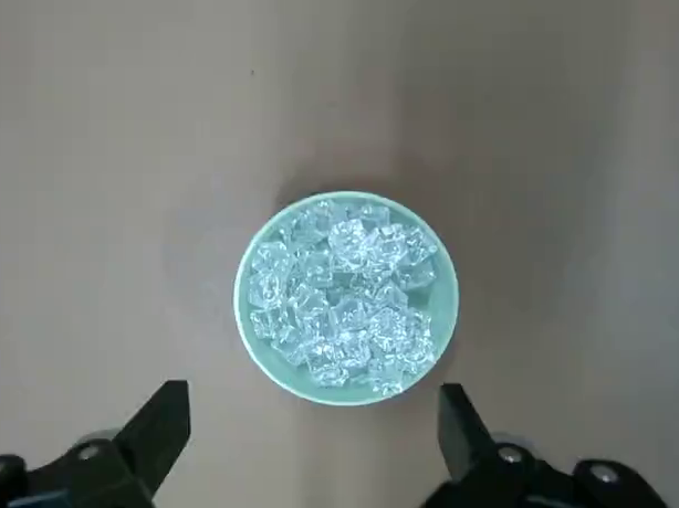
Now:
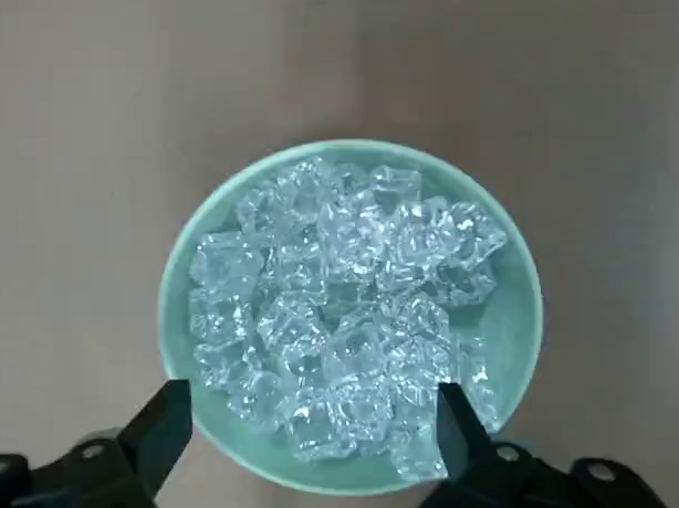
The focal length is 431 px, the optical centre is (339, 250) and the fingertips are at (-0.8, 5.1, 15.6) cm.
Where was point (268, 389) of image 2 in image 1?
[295, 337]
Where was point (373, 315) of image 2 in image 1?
[360, 295]
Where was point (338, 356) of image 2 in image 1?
[338, 319]
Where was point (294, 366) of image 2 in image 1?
[312, 323]
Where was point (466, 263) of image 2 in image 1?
[414, 264]
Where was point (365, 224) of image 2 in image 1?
[356, 238]
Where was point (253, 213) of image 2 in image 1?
[290, 230]
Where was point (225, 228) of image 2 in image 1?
[273, 238]
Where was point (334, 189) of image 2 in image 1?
[339, 217]
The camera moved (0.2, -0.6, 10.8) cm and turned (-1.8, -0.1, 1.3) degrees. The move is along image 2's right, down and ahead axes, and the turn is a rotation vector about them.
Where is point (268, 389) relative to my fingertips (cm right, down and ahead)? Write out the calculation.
Match in image 1: (295, 337)
Lens distortion: small
With the camera's turn undone = (295, 337) rotated by (1.8, 0.1, -1.3) degrees = (298, 324)
Shift in y = 324 - 389 = -65 px
Pixels from centre = 324 - 250 = 74 px
Depth = (focal length * move down - pixels from centre * move ahead) / shift = (431 * (-0.6) - 74 * 10.8) / (-65) = (-258.6 - 799.2) / (-65) = -1057.8 / (-65) = 16.3 cm
Right of the camera = (x - centre x) * depth / focal length = (268 - 339) * 16.3 / 431 = -2.7 cm
Down from the camera = (y - centre y) * depth / focal length = (389 - 250) * 16.3 / 431 = 5.3 cm
From the fingertips = (right, down, depth) - fingertips = (-2.7, 5.3, 16.3) - (-0.8, 5.1, 15.6) = (-1.9, 0.2, 0.7) cm
Is that point where the fingertips would close? maybe
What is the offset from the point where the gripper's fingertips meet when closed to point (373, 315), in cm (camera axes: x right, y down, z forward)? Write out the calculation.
Match in image 1: (360, 295)
Lens distortion: small
With the camera's turn undone = (360, 295) rotated by (1.8, 0.1, -1.3) degrees = (362, 281)
Shift in y = 281 - 315 = -34 px
Pixels from centre = 281 - 250 = 31 px
Depth = (focal length * move down - pixels from centre * move ahead) / shift = (431 * (-0.6) - 31 * 10.8) / (-34) = (-258.6 - 334.8) / (-34) = -593.4 / (-34) = 17.5 cm
Right of the camera = (x - centre x) * depth / focal length = (373 - 339) * 17.5 / 431 = 1.4 cm
Down from the camera = (y - centre y) * depth / focal length = (315 - 250) * 17.5 / 431 = 2.6 cm
From the fingertips = (right, down, depth) - fingertips = (1.4, 2.6, 17.5) - (-0.8, 5.1, 15.6) = (2.2, -2.5, 1.9) cm
Is that point where the fingertips would close? no
